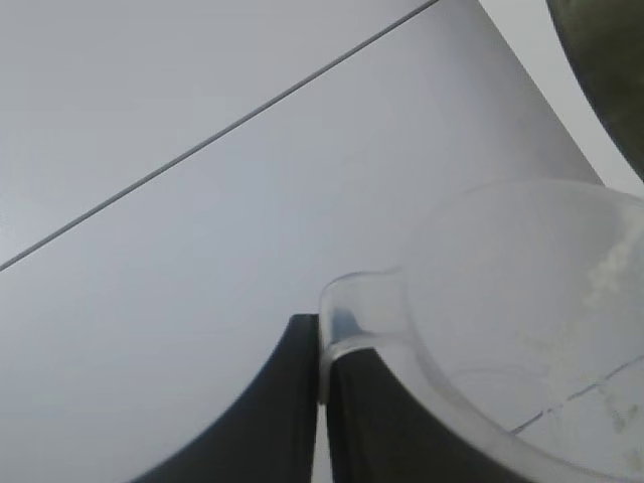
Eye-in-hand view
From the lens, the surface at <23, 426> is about 47.9 centimetres away.
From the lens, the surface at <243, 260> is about 50.7 centimetres away.
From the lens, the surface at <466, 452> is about 6.8 centimetres away.
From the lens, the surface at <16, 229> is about 48.7 centimetres away.
